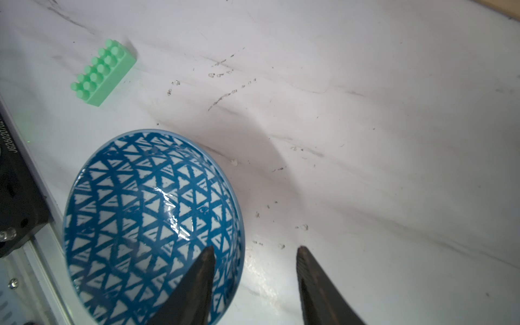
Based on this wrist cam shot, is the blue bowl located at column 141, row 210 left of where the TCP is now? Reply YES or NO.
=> YES
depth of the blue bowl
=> ~0.149 m
